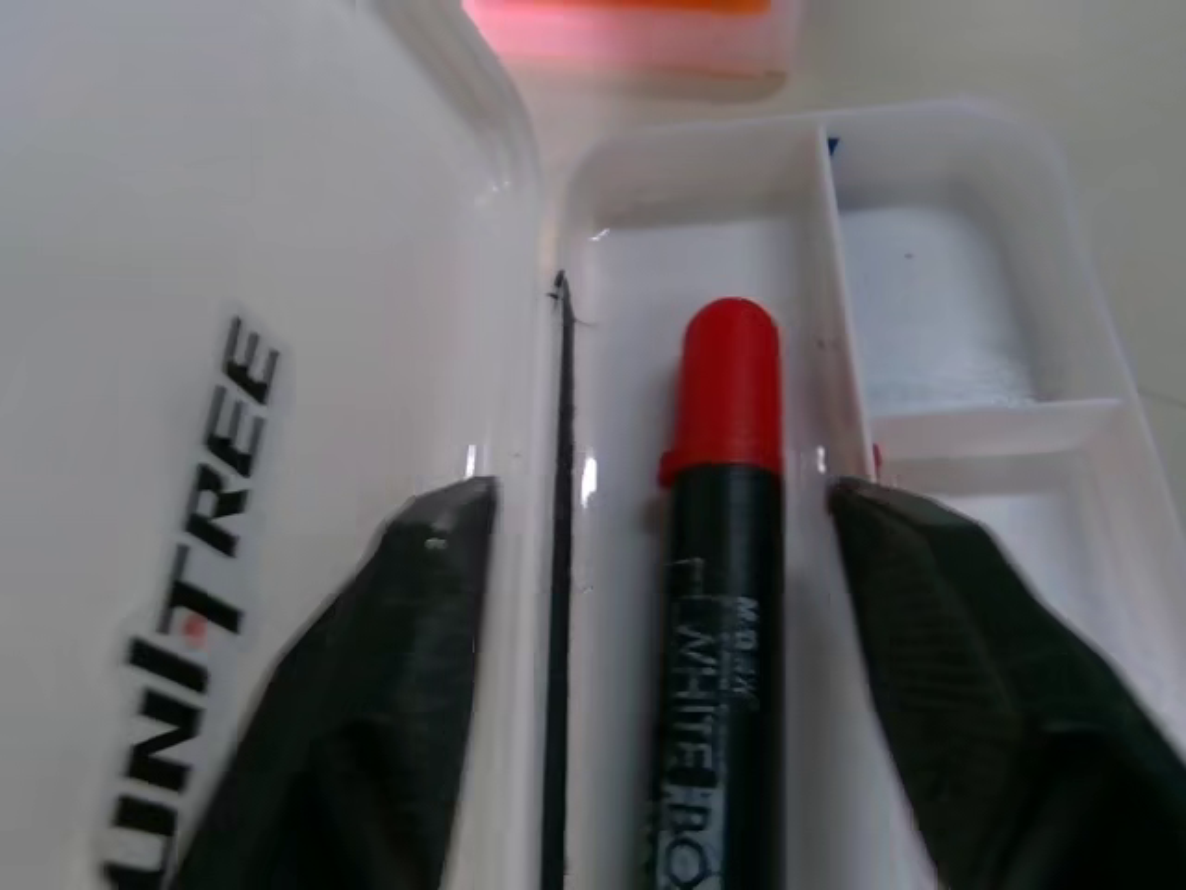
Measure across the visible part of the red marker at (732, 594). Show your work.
Physical size ~ 1.5 cm
Edges: (665, 593), (778, 596)
Size in pixels = sqrt((778 - 665)**2 + (596 - 593)**2) = 113 px
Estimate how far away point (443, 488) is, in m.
0.100
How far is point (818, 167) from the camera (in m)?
0.135
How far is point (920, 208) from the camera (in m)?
0.135
